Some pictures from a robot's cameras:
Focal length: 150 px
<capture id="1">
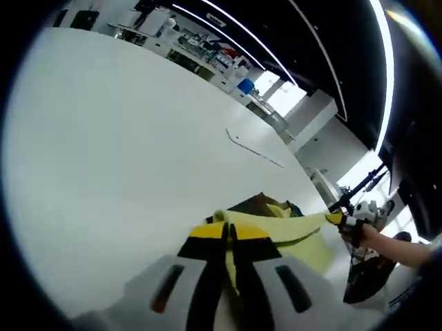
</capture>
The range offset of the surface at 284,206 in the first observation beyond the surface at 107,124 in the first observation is 16.6 cm.
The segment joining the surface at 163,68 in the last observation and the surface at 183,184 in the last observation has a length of 52.2 cm.
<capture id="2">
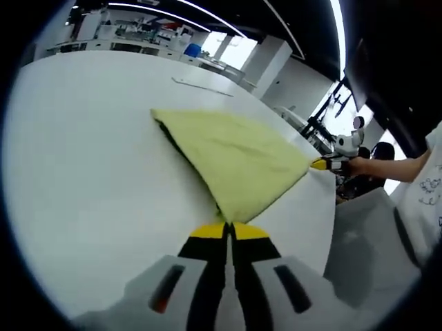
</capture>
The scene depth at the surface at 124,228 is 8.3 cm.
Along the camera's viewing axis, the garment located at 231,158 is 21.3 cm out.
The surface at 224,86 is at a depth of 70.8 cm.
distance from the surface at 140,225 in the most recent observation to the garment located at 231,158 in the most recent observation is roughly 15.2 cm
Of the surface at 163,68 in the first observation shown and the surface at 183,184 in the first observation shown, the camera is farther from the surface at 163,68 in the first observation shown.
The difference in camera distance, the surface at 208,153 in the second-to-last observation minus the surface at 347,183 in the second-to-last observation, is -327.1 cm.
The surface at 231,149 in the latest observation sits 23.1 cm from the camera.
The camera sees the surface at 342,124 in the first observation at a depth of 397.9 cm.
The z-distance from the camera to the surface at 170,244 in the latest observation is 9.5 cm.
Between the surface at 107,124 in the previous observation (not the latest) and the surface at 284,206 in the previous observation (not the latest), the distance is 36.4 cm.
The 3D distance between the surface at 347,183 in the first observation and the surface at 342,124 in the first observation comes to 214.5 cm.
